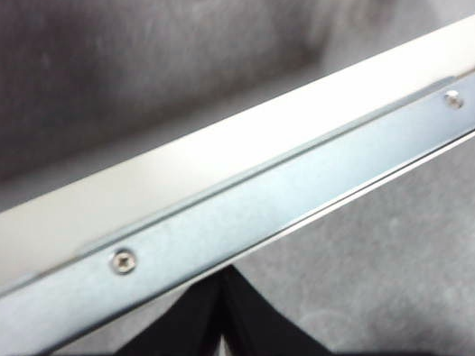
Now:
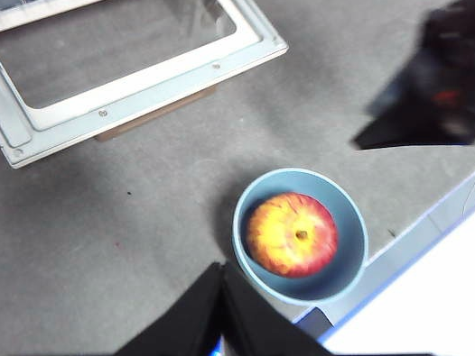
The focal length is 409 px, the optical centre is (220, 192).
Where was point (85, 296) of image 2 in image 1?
out of view
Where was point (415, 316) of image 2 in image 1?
out of view
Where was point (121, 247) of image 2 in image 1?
out of view
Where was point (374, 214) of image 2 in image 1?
out of view
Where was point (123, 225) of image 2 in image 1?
out of view
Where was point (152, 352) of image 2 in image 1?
on the gripper
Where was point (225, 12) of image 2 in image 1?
out of view
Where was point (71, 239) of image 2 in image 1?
out of view
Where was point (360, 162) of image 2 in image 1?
out of view
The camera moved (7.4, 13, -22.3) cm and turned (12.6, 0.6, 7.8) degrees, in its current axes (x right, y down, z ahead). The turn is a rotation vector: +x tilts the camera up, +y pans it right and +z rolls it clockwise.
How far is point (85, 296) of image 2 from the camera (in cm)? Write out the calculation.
Match in image 1: out of view, so can't triangulate
Depth by eye: about 34.2 cm
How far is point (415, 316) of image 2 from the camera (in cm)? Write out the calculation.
Match in image 1: out of view, so can't triangulate
Depth by eye: about 40.6 cm
